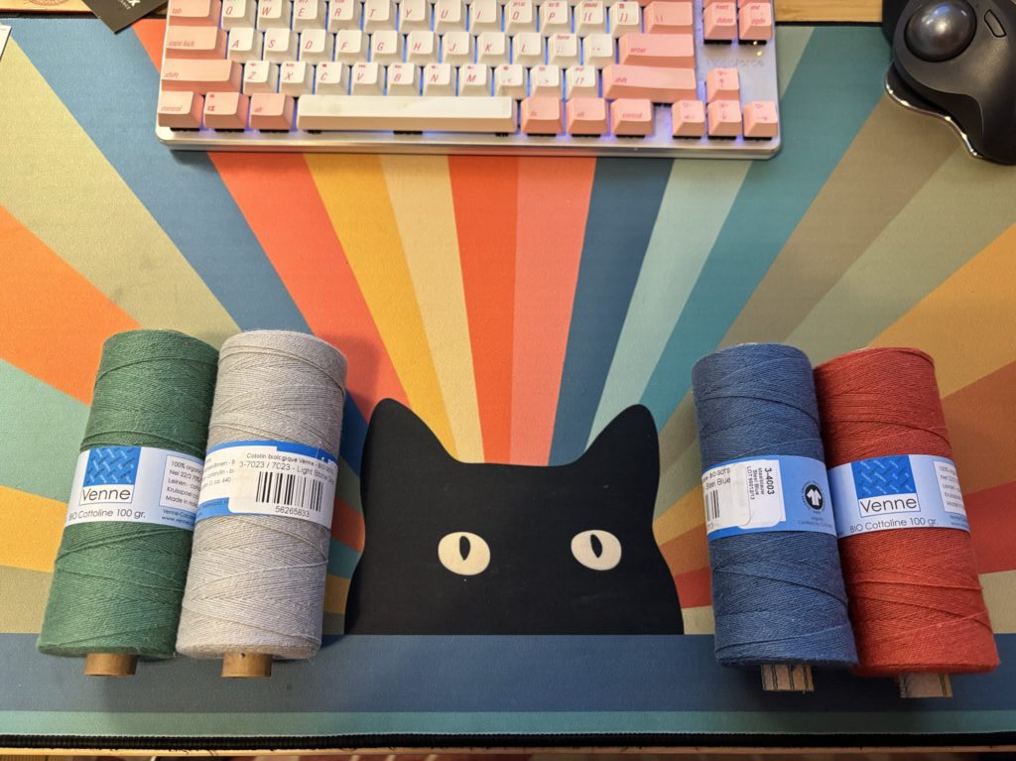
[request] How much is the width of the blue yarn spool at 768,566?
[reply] 0.057 metres.
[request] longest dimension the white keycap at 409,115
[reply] 0.122 metres.
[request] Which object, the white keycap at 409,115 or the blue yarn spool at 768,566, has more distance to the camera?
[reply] The white keycap.
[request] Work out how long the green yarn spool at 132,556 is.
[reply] 0.149 metres.
